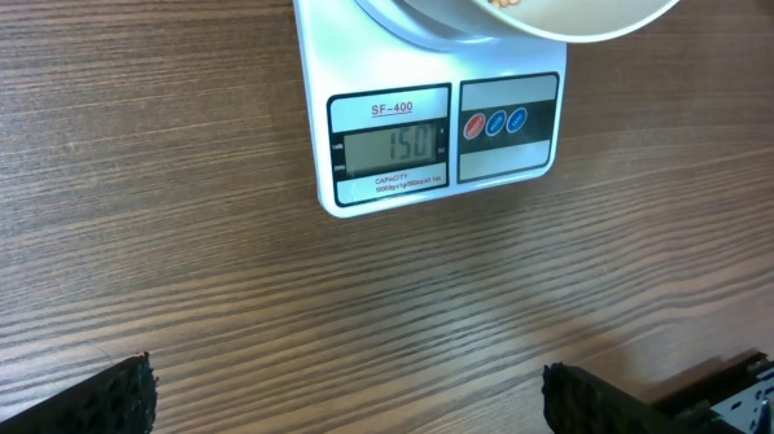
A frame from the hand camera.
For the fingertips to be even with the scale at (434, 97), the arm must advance 15.2 centimeters.
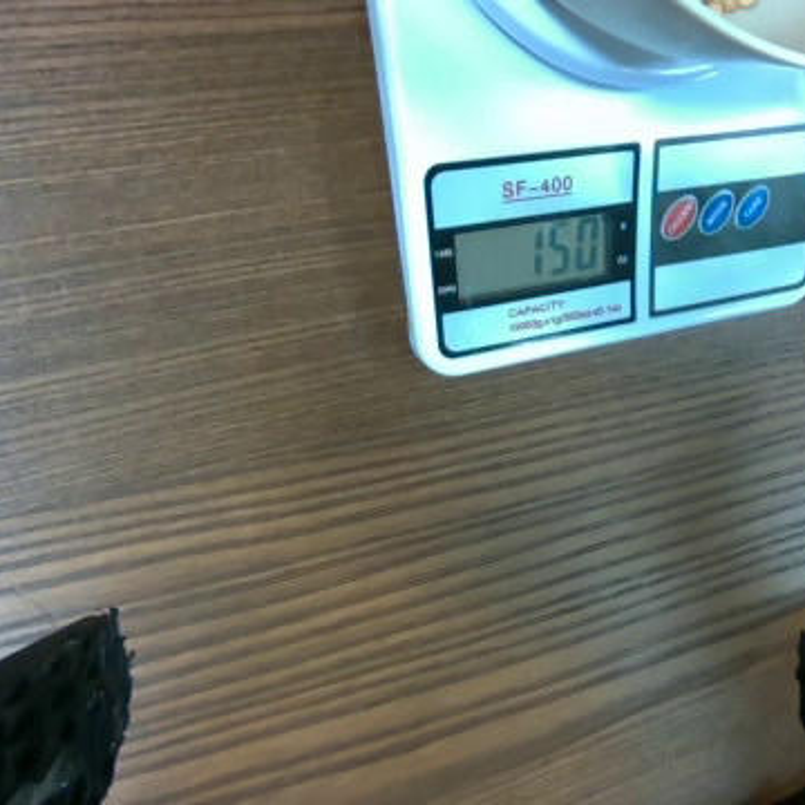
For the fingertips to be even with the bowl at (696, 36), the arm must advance 8.1 centimeters.
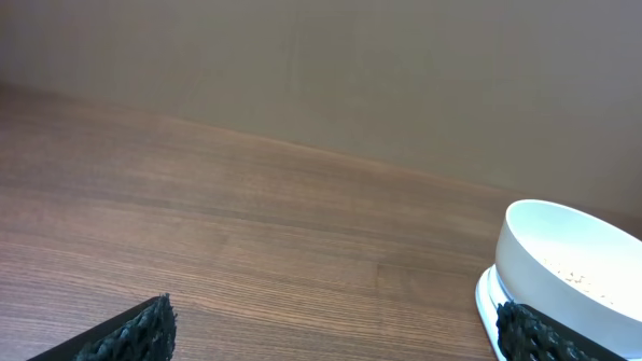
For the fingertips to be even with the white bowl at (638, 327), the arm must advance 10.6 centimeters.
